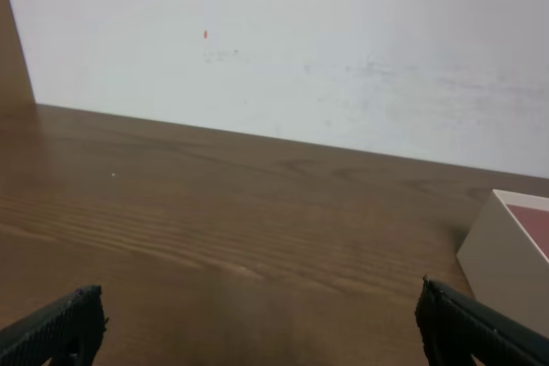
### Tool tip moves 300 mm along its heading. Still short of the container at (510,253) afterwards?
No.

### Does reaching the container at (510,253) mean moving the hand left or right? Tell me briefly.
Right, that's it.

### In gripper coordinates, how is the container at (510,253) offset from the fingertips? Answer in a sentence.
The gripper should go 220 mm to the right, 105 mm down and 155 mm forward.

